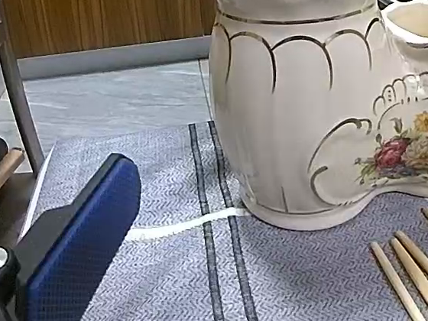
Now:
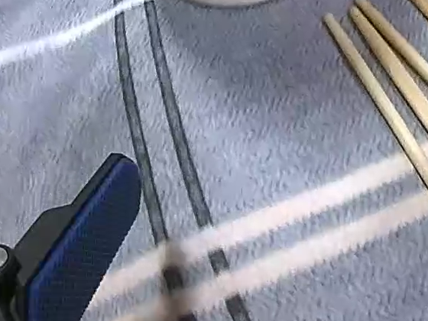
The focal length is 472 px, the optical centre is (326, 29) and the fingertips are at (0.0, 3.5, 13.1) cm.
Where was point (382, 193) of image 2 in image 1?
out of view
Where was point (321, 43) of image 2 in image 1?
[367, 263]
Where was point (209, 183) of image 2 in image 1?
out of view
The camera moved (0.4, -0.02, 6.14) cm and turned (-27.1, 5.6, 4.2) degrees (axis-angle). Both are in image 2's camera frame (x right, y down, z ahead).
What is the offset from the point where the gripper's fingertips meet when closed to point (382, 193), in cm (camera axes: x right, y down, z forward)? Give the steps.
In image 1: out of view, so can't triangulate
Depth by eye ≈ 13.7 cm
Right of the camera ≈ 1.7 cm
Down from the camera ≈ 5.0 cm
Offset = (right, down, depth) − fingertips = (1.7, 5.0, 13.7) − (0.0, 3.5, 13.1) = (1.7, 1.5, 0.6) cm
If I closed now, would that point be between the fingertips? maybe
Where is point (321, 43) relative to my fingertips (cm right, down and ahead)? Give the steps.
In image 1: (367, 263)
Lens distortion: too large to triangulate
Depth by eye ≈ 18.0 cm
Right of the camera = (x − centre x) × depth / focal length = (321 − 326) × 18.0 / 472 = -0.2 cm
Down from the camera = (y − centre y) × depth / focal length = (43 − 29) × 18.0 / 472 = 0.5 cm
Offset = (right, down, depth) − fingertips = (-0.2, 0.5, 18.0) − (0.0, 3.5, 13.1) = (-0.2, -3.0, 4.9) cm
If I closed now, would that point be between the fingertips? no
